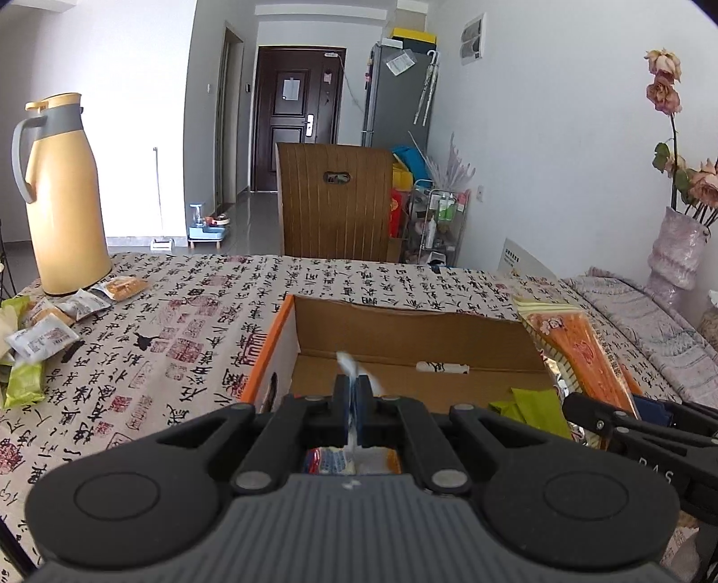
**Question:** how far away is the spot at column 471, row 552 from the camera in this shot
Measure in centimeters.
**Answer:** 3.9 centimeters.

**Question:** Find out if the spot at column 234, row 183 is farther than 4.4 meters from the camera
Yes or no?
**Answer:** No.

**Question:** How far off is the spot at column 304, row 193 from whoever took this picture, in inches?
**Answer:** 38.7 inches.

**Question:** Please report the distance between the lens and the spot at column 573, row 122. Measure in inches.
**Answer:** 35.0 inches.

